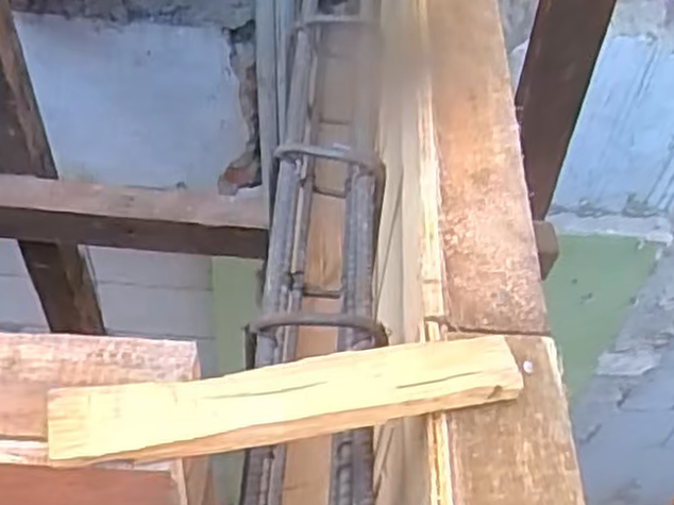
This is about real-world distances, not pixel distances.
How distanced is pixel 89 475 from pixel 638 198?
4.295 ft

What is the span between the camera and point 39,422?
1.142 feet

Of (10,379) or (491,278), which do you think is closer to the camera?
(10,379)

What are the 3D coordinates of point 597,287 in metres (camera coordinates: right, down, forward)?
(0.531, 0.071, 1.628)

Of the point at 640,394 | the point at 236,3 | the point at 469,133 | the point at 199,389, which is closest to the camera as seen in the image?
the point at 199,389

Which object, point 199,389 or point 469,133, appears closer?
point 199,389

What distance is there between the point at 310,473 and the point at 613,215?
0.96m

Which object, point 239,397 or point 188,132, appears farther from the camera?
point 188,132

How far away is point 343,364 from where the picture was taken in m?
0.36

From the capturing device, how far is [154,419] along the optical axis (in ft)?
1.11

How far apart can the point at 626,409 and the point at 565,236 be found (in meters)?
0.71

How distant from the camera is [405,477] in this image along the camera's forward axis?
0.41 m

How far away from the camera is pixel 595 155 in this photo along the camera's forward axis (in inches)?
55.41

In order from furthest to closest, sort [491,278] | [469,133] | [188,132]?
[188,132]
[469,133]
[491,278]

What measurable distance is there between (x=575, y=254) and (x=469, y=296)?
1.20m

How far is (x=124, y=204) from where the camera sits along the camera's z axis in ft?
3.24

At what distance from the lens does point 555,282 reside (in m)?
1.63

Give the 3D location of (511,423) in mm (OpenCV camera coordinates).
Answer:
(81, 79, 370)

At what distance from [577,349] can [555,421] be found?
149.5 centimetres

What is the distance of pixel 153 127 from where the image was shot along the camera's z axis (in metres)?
1.37

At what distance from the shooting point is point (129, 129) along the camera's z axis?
1368mm

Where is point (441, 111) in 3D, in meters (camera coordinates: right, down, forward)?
(0.068, -0.092, 0.516)

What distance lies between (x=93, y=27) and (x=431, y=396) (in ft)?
3.42
